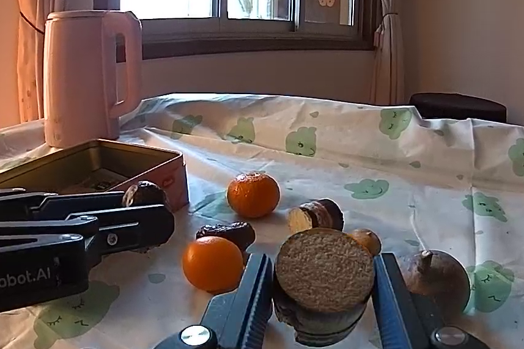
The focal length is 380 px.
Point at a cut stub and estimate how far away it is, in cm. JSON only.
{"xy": [322, 270], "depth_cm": 10.9}
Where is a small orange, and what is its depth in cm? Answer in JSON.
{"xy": [251, 196], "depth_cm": 31.1}
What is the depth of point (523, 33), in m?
2.070
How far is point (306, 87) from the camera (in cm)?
201.6
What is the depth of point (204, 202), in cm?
34.6
